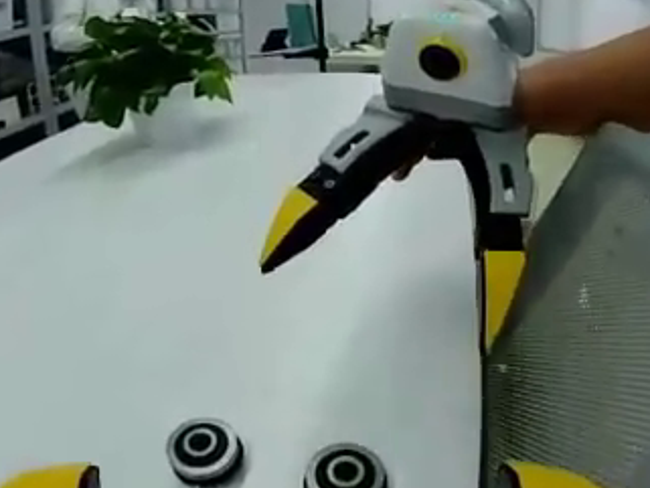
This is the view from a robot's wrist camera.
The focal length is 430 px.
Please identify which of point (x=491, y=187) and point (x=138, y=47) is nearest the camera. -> point (x=491, y=187)
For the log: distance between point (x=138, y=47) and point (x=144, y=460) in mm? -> 733
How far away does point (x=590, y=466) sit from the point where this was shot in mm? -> 173
